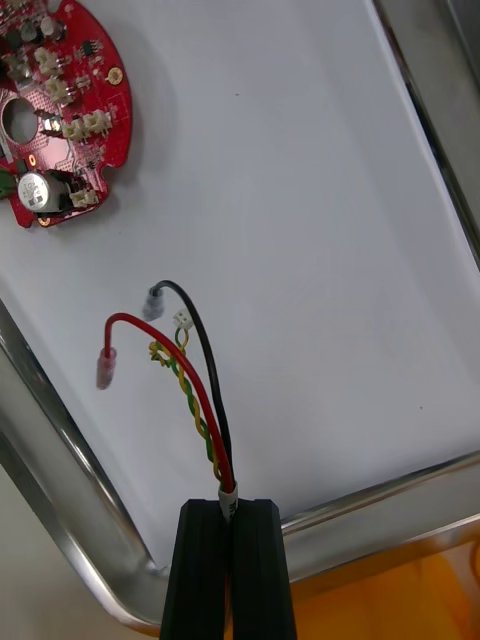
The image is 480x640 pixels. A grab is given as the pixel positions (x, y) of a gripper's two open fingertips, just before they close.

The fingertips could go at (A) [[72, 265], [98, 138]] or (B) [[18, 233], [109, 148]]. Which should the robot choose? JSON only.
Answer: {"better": "B", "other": "slips"}

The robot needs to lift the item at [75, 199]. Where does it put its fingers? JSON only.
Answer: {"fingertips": [[47, 255], [72, 129]]}

